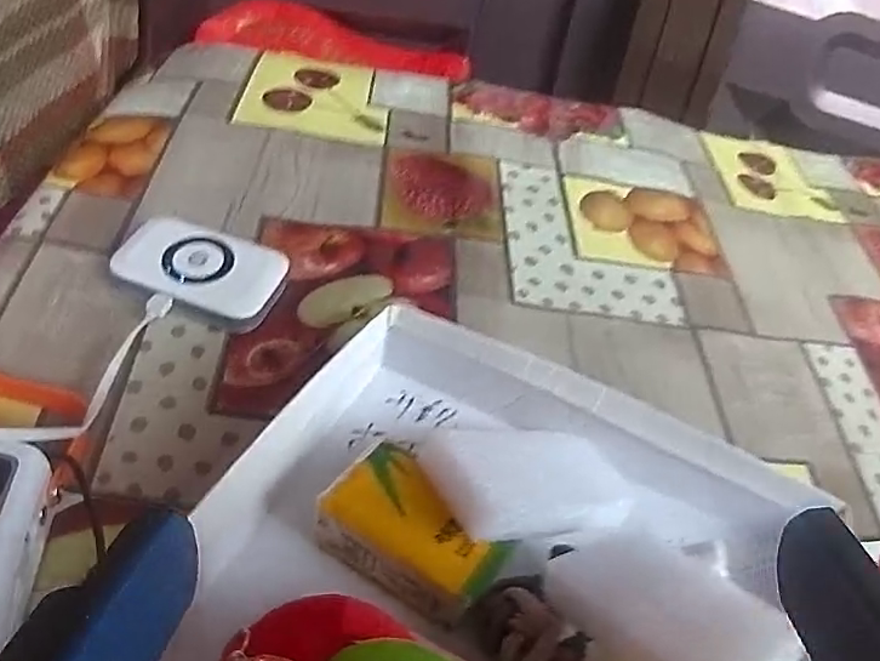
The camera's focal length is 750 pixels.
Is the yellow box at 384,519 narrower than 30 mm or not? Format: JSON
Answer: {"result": false}
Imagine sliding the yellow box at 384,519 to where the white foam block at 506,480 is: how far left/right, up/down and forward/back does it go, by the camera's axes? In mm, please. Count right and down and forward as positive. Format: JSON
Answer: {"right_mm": 48, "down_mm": -15, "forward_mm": 5}
